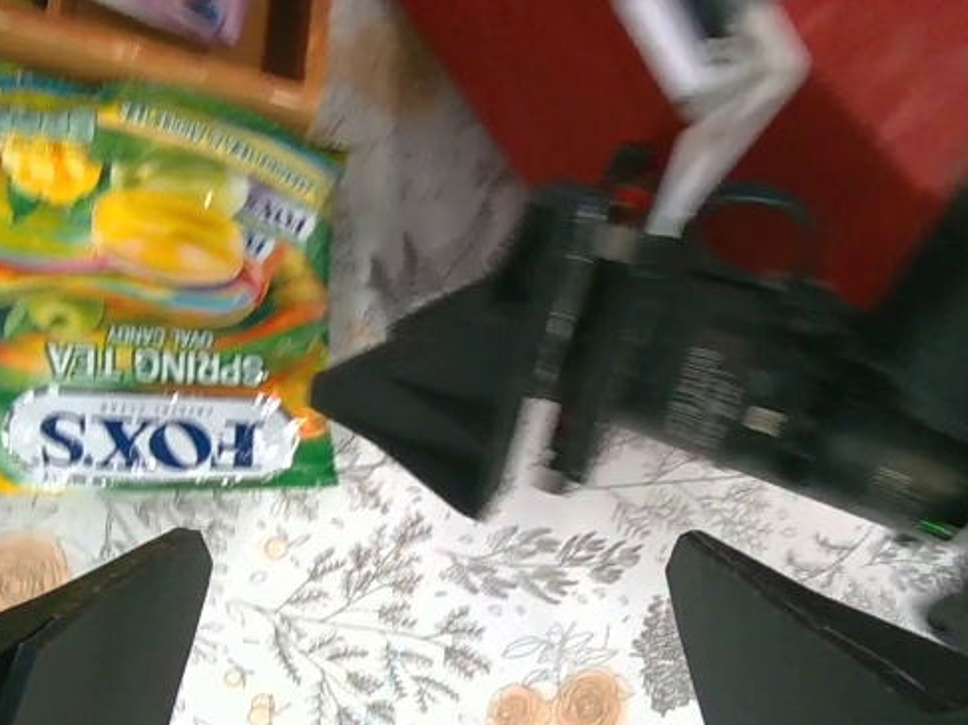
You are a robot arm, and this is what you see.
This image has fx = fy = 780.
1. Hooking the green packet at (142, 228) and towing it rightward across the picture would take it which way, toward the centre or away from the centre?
Toward the centre
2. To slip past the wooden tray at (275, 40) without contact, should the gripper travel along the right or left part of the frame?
Right
